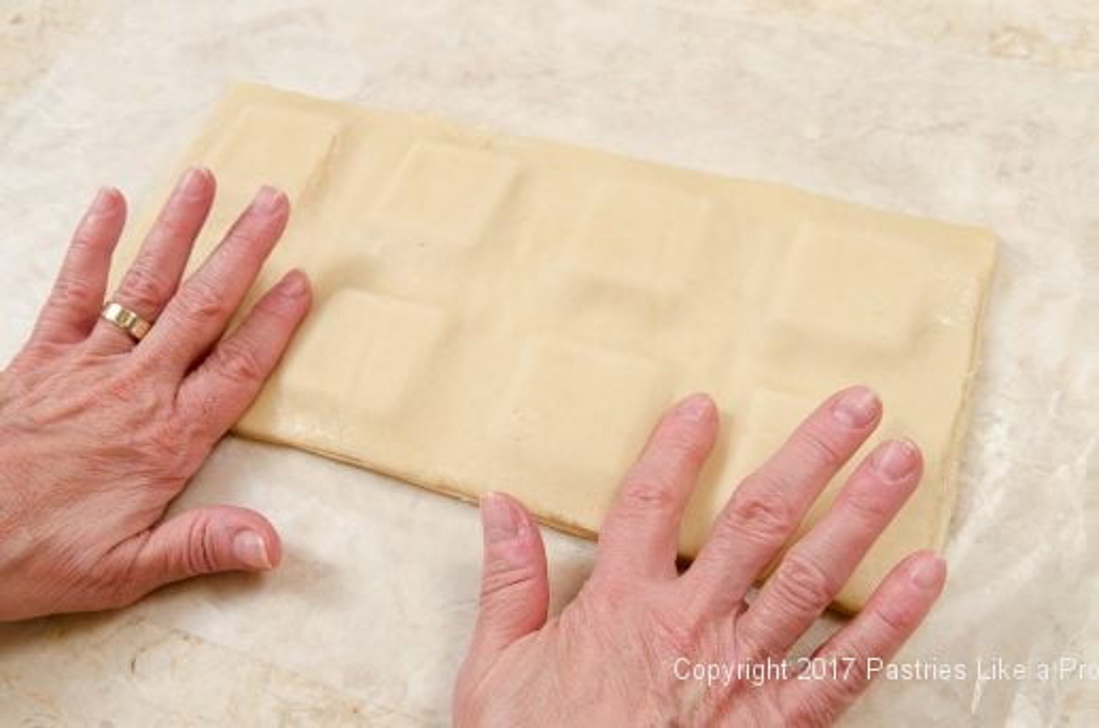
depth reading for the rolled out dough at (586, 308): 0.530 meters
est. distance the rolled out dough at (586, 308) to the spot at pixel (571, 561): 0.089 meters
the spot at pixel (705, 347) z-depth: 0.516 meters
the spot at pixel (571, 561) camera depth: 0.500 meters
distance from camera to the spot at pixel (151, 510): 0.507 meters
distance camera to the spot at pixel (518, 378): 0.515 meters
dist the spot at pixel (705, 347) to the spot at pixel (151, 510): 0.192 meters
